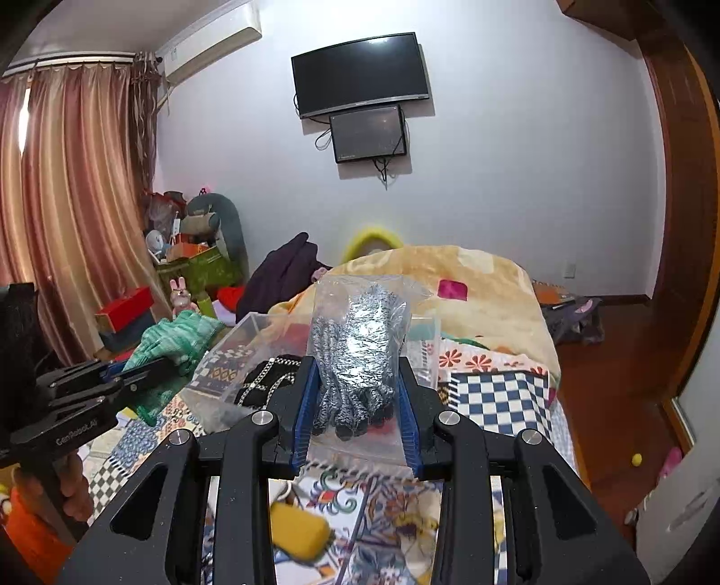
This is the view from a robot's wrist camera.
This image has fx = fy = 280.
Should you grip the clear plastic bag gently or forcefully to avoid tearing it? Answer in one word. Gently
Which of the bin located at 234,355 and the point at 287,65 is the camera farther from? the point at 287,65
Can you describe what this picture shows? A black gripper holds a clear plastic bag of grey items over a transparent bin in a bedroom, with a bed behind it and a screen mounted on the wall.
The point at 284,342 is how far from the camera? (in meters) around 0.37 m
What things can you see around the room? I can see striped curtains, an air conditioner, two wall-mounted screens, a bed with a yellowish blanket, a clear bin and a yellow block-like object.
